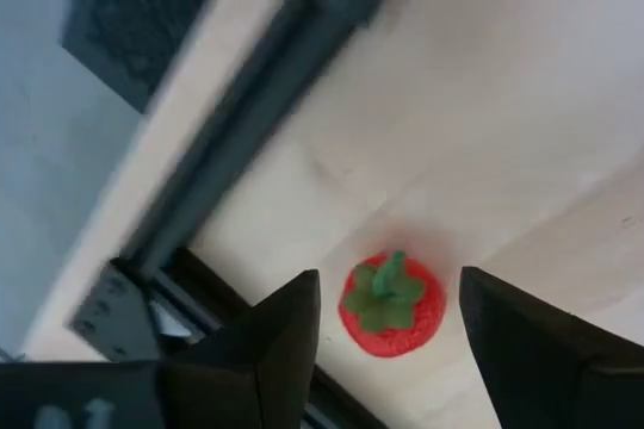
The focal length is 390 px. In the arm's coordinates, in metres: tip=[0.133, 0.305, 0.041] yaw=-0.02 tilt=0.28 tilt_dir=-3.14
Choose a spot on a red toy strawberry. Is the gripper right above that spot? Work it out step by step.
Red toy strawberry: at (391, 305)
Spot straight below the gripper: (411, 225)
Offset right in the picture ≈ -0.003 m
Offset up in the picture ≈ -0.022 m
Picture right, in the arm's axes = (cos(yaw), sin(yaw)) = (cos(-0.02), sin(-0.02)) = (1.000, -0.020)
Picture up, in the arm's axes = (-sin(yaw), cos(yaw)) = (0.020, 1.000)
Move = offset right × picture right + offset up × picture up = -0.003 × (1.000, -0.020) + (-0.022) × (0.020, 1.000) = (-0.003, -0.022) m
Target = tip + move = (0.133, 0.305) + (-0.003, -0.022) = (0.130, 0.283) m
Length of the move = √((-0.003)² + (-0.022)²) = 0.022 m
Lined up (within 0.02 m)? 0.022 ≥ 0.02, so no
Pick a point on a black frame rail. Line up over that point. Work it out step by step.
Black frame rail: at (155, 268)
Spot straight below the gripper: (411, 225)
Offset right in the picture ≈ -0.112 m
Offset up in the picture ≈ -0.026 m
Picture right, in the arm's axes = (cos(yaw), sin(yaw)) = (cos(-0.02), sin(-0.02)) = (1.000, -0.020)
Picture up, in the arm's axes = (-sin(yaw), cos(yaw)) = (0.020, 1.000)
Move = offset right × picture right + offset up × picture up = -0.112 × (1.000, -0.020) + (-0.026) × (0.020, 1.000) = (-0.113, -0.024) m
Target = tip + move = (0.133, 0.305) + (-0.113, -0.024) = (0.020, 0.281) m
Length of the move = √((-0.113)² + (-0.024)²) = 0.116 m
Lined up to begin with (within 0.02 m)? 0.116 ≥ 0.02, so no
